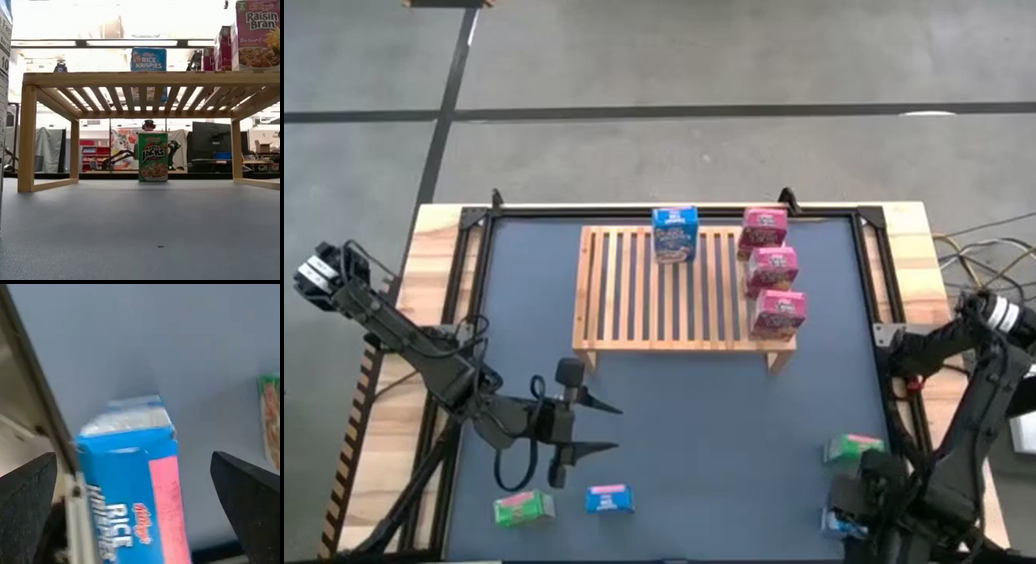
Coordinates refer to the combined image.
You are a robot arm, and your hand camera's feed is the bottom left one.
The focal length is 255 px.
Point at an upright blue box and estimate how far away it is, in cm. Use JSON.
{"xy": [129, 481], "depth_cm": 10.9}
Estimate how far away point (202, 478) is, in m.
0.23
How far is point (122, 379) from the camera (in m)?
0.23
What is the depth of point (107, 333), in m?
0.22
